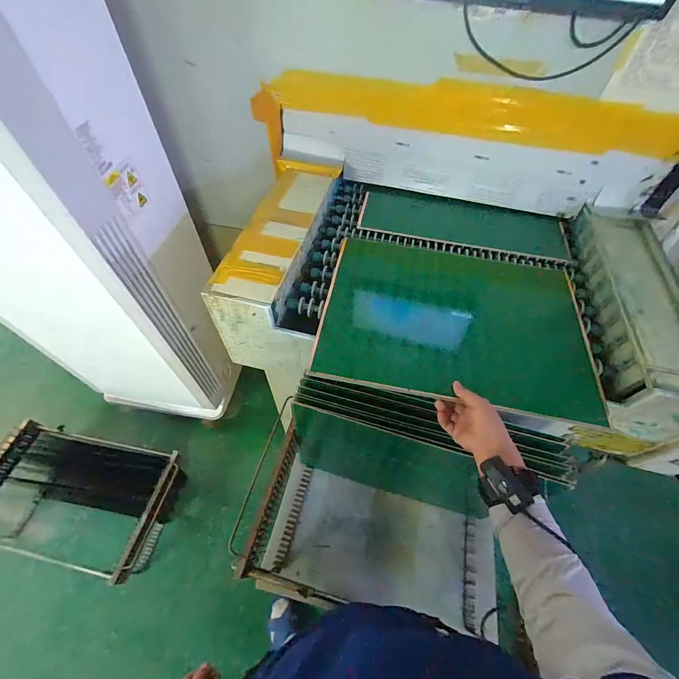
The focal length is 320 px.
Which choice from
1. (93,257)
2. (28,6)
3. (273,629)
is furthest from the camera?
(273,629)

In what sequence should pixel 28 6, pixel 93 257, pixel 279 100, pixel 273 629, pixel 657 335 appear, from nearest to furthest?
pixel 28 6
pixel 657 335
pixel 93 257
pixel 279 100
pixel 273 629

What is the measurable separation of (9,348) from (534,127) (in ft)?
8.930

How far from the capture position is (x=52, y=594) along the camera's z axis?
124.0 centimetres

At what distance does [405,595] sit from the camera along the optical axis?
2.601 ft

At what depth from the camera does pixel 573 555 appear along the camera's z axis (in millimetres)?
401

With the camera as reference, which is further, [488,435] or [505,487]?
[488,435]

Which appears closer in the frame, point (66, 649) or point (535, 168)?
point (535, 168)

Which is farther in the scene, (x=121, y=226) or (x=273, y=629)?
(x=273, y=629)

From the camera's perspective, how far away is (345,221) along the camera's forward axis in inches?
36.05

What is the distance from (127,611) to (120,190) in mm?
1502

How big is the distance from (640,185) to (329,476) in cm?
122.0

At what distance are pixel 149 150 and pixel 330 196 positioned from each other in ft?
1.626

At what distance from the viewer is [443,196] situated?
1029 millimetres

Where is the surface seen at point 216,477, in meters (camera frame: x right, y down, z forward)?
(-0.576, 0.650, 1.493)

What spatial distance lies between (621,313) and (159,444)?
1.840 meters

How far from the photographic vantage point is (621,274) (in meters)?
0.764

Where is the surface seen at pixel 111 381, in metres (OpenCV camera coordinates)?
(-1.128, 0.210, 1.573)

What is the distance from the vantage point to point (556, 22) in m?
0.644

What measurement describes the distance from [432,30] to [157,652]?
211.0 centimetres

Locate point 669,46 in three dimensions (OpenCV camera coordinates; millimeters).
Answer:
(707, -628, 682)

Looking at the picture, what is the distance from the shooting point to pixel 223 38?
838 mm

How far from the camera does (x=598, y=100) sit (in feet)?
2.532
